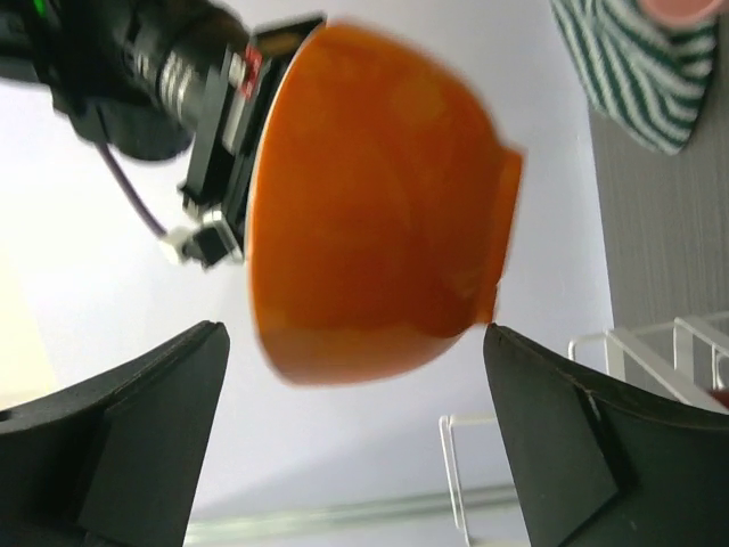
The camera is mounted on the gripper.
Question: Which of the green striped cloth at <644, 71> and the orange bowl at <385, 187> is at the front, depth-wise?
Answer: Going with the orange bowl.

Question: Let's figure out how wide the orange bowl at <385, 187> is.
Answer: About 66 millimeters across.

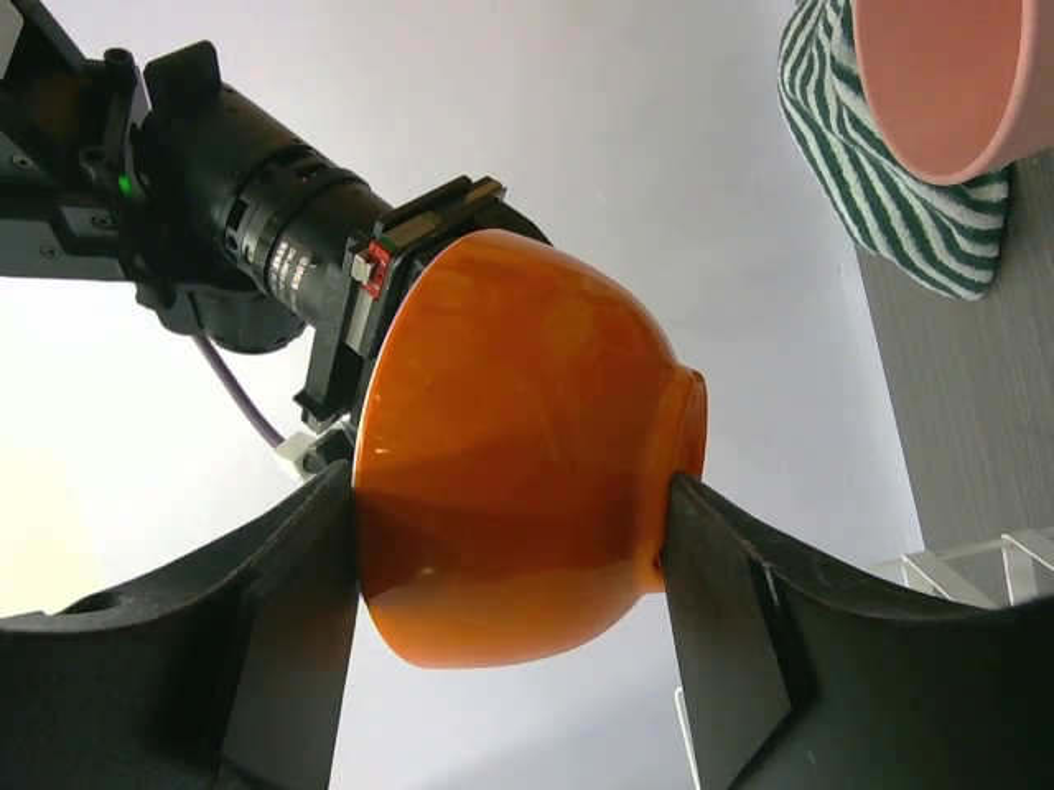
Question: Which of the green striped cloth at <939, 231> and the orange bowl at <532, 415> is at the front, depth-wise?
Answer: Going with the orange bowl.

